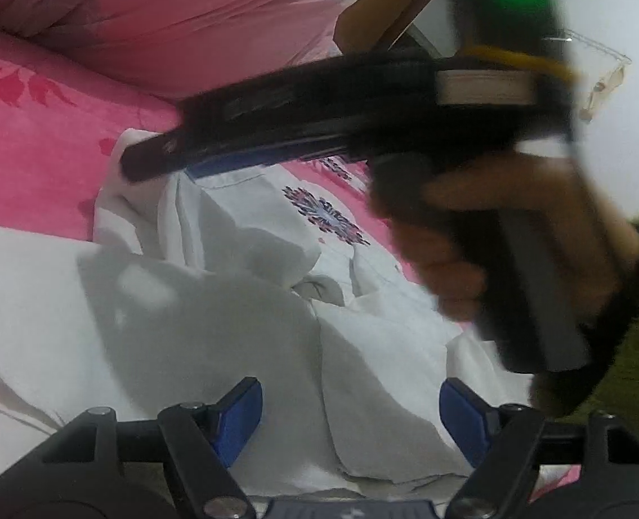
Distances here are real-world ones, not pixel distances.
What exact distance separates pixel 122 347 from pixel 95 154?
8.46 inches

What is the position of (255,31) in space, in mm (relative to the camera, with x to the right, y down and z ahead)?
(-86, -295, 482)

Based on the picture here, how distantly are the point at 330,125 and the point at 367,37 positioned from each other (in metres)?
2.961

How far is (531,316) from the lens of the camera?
153 millimetres

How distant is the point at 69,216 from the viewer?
20.7 cm

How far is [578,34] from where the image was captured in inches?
63.93

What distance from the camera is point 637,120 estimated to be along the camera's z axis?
137.4 cm

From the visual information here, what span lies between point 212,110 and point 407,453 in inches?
7.18

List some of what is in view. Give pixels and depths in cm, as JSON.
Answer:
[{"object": "white shirt", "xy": [212, 319], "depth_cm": 17.7}, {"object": "pink floral blanket", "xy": [9, 162], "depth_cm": 20.3}]

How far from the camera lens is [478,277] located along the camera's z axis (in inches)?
6.48

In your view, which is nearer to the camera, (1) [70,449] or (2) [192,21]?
(1) [70,449]

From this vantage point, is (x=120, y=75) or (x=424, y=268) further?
(x=120, y=75)

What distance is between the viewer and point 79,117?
317 mm

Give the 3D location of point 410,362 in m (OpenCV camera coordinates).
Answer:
(0.061, 0.069, 0.272)

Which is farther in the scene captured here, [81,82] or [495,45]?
[81,82]

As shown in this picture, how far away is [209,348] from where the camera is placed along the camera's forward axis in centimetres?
16.6

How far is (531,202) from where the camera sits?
15.4cm

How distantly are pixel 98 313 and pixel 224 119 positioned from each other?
0.091m
